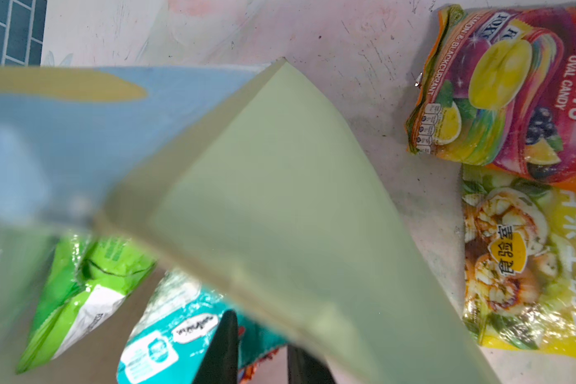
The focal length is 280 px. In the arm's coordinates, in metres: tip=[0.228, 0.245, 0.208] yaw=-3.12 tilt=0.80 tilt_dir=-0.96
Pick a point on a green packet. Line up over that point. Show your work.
Green packet: pixel (77, 290)
Where the gripper would land: (358, 255)
Error right in the image ≈ -0.099 m
Error up in the image ≈ -0.002 m
Image right, in the arm's axes = (cos(yaw), sin(yaw)) = (cos(-3.12), sin(-3.12)) = (-1.000, -0.022)
Image up, in the arm's axes = (-sin(yaw), cos(yaw)) = (0.022, -1.000)
Move = error right × image right + error up × image up = -0.099 × (-1.000, -0.022) + (-0.002) × (0.022, -1.000) = (0.099, 0.004) m
Goal = tip + move = (0.228, 0.245) + (0.099, 0.004) = (0.327, 0.249) m
Distance to move = √(0.099² + 0.004²) = 0.099 m
Lined up before moving (within 0.02 m)? 0.099 ≥ 0.02, so no
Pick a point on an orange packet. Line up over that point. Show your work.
Orange packet: pixel (524, 89)
Where the gripper would land: (358, 255)
Error right in the image ≈ 0.120 m
Error up in the image ≈ 0.114 m
Image right, in the arm's axes = (cos(yaw), sin(yaw)) = (cos(-3.12), sin(-3.12)) = (-1.000, -0.022)
Image up, in the arm's axes = (-sin(yaw), cos(yaw)) = (0.022, -1.000)
Move = error right × image right + error up × image up = 0.120 × (-1.000, -0.022) + 0.114 × (0.022, -1.000) = (-0.117, -0.117) m
Goal = tip + move = (0.228, 0.245) + (-0.117, -0.117) = (0.111, 0.128) m
Distance to move = √((-0.117)² + (-0.117)²) = 0.165 m
Lined up before moving (within 0.02 m)? 0.165 ≥ 0.02, so no
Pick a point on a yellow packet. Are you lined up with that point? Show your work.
Yellow packet: pixel (558, 273)
Where the gripper would land: (358, 255)
Error right in the image ≈ 0.127 m
Error up in the image ≈ 0.001 m
Image right, in the arm's axes = (cos(yaw), sin(yaw)) = (cos(-3.12), sin(-3.12)) = (-1.000, -0.022)
Image up, in the arm's axes = (-sin(yaw), cos(yaw)) = (0.022, -1.000)
Move = error right × image right + error up × image up = 0.127 × (-1.000, -0.022) + 0.001 × (0.022, -1.000) = (-0.127, -0.004) m
Goal = tip + move = (0.228, 0.245) + (-0.127, -0.004) = (0.101, 0.241) m
Distance to move = √((-0.127)² + (-0.004)²) = 0.127 m
Lined up (within 0.02 m)? 0.127 ≥ 0.02, so no
